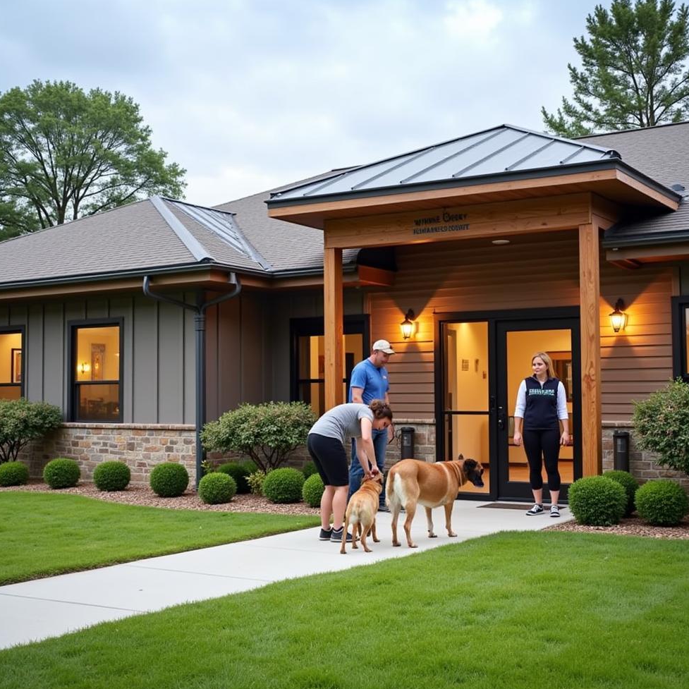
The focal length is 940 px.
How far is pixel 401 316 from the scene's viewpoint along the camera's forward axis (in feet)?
41.7

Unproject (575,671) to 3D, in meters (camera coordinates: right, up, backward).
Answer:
(1.08, -1.53, -4.38)

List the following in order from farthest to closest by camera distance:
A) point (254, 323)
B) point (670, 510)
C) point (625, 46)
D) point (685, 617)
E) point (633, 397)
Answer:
point (625, 46) → point (254, 323) → point (633, 397) → point (670, 510) → point (685, 617)

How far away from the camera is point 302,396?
1368cm

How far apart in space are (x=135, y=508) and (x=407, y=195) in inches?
189

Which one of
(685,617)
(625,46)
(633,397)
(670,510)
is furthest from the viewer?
(625,46)

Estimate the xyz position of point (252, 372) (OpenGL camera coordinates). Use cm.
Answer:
(-133, -40, -1362)

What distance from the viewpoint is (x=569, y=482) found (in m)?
11.4

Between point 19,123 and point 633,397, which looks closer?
point 633,397

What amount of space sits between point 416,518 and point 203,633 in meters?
5.07

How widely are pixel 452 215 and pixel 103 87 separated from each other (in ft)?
108

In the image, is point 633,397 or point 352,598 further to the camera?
point 633,397

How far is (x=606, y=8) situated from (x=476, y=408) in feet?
81.3

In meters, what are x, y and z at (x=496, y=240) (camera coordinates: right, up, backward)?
(1.88, 1.29, -11.65)

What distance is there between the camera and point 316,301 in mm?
13542

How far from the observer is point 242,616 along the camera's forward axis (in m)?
5.55

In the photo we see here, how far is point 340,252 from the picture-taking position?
37.6 ft

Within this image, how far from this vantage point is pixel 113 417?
1391 cm

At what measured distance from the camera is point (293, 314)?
1371 cm

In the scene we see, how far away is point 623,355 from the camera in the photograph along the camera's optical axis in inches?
432

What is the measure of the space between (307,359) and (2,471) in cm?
471

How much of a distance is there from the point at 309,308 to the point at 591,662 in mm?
9482

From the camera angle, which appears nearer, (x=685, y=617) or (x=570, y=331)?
(x=685, y=617)
